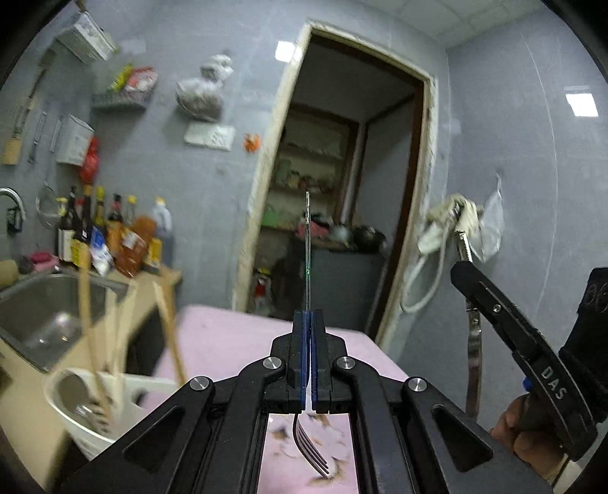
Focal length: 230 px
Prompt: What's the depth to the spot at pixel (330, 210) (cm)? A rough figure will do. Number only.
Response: 220

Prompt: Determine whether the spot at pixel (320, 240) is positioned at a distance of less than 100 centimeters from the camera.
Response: no

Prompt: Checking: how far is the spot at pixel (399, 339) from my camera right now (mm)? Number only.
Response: 1061

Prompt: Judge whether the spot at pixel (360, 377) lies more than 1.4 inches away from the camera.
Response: yes

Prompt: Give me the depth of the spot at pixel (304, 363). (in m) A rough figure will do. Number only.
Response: 0.08

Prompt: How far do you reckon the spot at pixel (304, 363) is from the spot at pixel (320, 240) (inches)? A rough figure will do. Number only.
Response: 55

